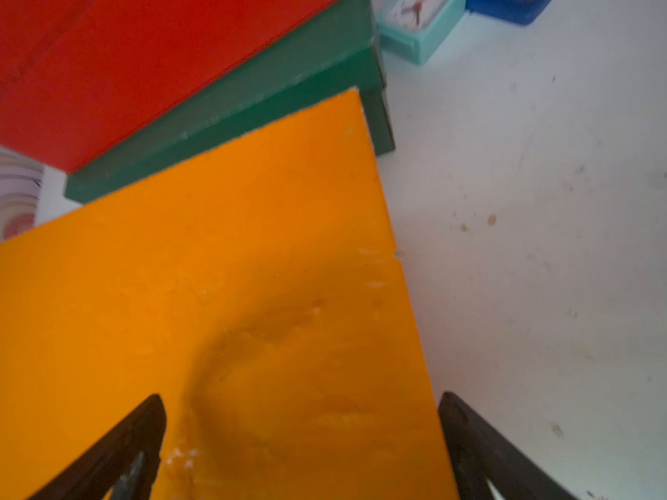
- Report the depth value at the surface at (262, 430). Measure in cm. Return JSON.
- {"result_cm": 10.1}
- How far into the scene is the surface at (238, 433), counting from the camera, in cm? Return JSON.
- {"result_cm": 10.3}
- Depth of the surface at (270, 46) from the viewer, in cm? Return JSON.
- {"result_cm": 20.7}
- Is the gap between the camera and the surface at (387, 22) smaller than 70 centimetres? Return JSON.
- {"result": true}
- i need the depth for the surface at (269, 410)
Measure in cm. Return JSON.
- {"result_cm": 10.2}
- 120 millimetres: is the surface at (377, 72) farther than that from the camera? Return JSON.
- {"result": true}
